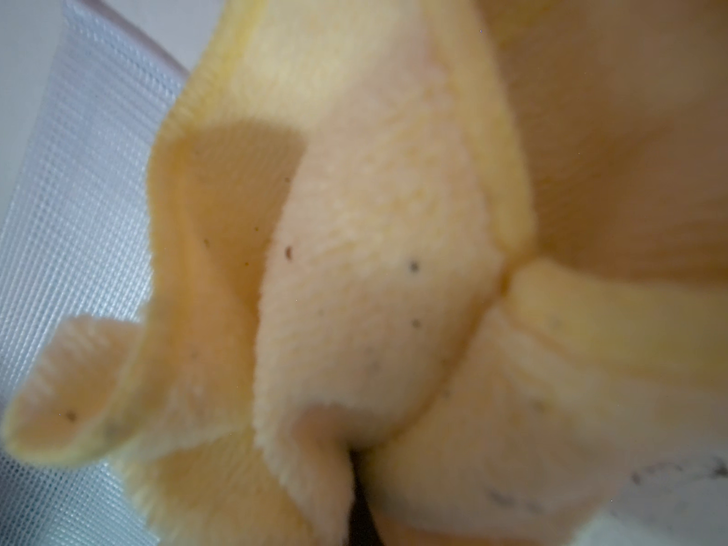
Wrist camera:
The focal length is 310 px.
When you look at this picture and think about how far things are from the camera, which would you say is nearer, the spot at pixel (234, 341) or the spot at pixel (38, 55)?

spot at pixel (234, 341)

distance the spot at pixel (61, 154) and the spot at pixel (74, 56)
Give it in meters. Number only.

0.033

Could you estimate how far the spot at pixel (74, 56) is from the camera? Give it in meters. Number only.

0.094

